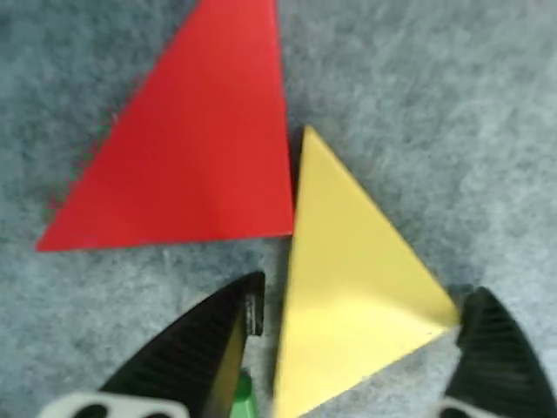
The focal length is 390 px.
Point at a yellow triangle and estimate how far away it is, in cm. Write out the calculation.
Pixel: (348, 271)
Edges: (288, 271), (444, 289)
Size in the image = √((444 - 288)² + (289 - 271)²) = 157 px
Physical size ≈ 4.3 cm
Depth = focal length × physical size / size in the image = 390 × 4.3 / 157 = 10.7 cm
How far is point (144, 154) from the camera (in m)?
0.10
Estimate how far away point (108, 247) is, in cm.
11.4
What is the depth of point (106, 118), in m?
0.10
